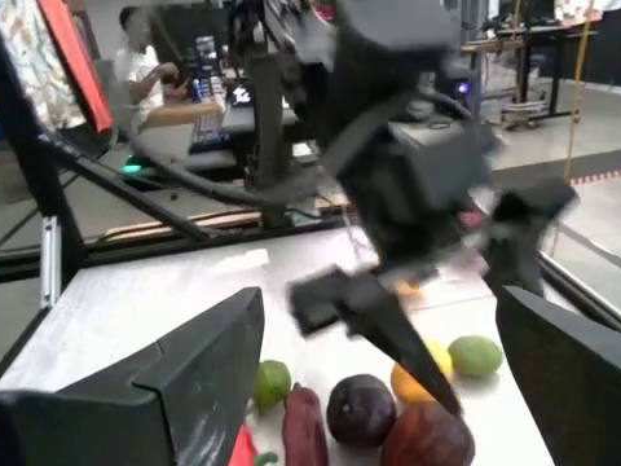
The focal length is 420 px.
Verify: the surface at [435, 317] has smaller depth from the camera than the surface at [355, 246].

yes

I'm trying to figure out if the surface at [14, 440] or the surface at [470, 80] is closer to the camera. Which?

the surface at [14, 440]

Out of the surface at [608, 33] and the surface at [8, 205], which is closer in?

the surface at [8, 205]

